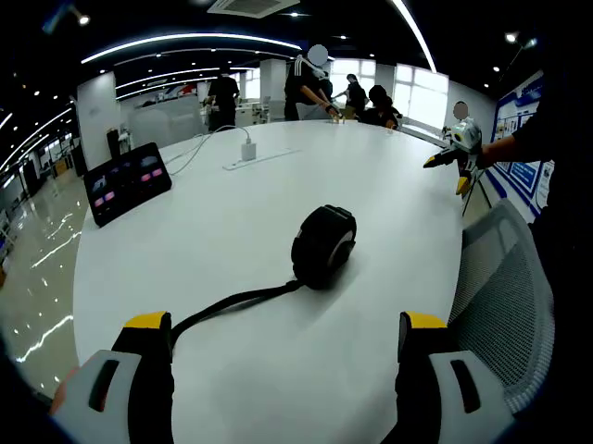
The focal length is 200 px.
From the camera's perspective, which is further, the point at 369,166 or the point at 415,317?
the point at 369,166

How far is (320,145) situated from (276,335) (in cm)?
76.3

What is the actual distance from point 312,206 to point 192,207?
24.7 cm

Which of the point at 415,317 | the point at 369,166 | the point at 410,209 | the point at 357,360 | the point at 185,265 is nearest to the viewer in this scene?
the point at 415,317

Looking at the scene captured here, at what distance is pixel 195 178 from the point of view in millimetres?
482

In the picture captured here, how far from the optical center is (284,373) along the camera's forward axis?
0.497 feet

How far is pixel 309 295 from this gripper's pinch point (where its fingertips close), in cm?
11.4

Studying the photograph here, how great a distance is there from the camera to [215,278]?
0.238m

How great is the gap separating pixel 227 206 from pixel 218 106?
2819mm

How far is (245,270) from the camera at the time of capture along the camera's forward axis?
25.3 centimetres

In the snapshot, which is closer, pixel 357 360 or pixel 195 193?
pixel 357 360

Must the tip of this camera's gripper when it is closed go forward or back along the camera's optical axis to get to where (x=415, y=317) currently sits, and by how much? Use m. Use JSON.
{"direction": "back", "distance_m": 0.028}

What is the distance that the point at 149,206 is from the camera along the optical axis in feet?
1.217

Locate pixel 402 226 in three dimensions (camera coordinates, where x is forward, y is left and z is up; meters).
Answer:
(0.347, -0.220, -0.001)

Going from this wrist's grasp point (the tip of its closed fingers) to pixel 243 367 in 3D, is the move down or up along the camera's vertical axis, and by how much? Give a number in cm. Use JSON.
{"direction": "down", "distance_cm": 8.1}

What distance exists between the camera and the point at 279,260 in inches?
10.65

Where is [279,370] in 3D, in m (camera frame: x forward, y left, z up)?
(0.153, 0.012, -0.142)

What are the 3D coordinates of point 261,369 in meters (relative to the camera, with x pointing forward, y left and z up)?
(0.152, 0.029, -0.141)

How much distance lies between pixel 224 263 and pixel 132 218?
0.911ft

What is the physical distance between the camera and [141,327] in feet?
0.228

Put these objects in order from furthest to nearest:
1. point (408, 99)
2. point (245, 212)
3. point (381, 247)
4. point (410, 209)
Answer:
point (408, 99) → point (410, 209) → point (245, 212) → point (381, 247)

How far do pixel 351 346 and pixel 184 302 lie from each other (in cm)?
20.2

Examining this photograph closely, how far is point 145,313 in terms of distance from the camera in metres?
0.181

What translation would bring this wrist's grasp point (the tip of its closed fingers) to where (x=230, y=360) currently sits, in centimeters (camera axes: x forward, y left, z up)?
(3.9, 6.5, -7.6)

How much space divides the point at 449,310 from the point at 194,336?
0.335 m

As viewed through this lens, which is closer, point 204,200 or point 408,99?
point 204,200

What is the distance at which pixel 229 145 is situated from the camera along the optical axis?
2.467 feet
